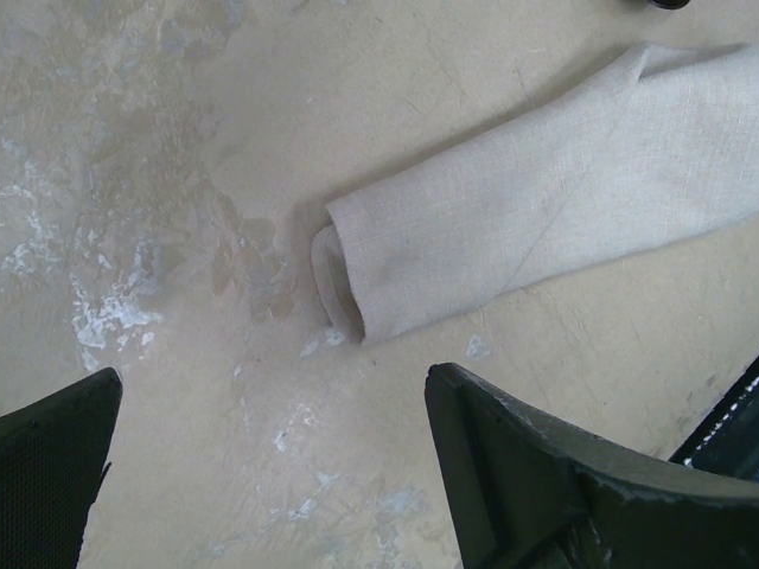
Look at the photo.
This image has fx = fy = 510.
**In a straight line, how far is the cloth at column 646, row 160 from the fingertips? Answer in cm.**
Roughly 26.7 cm.

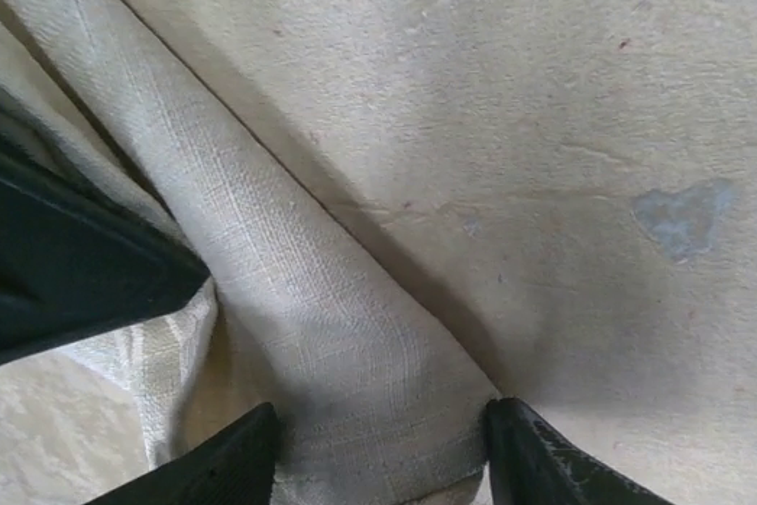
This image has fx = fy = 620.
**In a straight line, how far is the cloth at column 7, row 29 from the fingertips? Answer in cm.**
Roughly 11.8 cm.

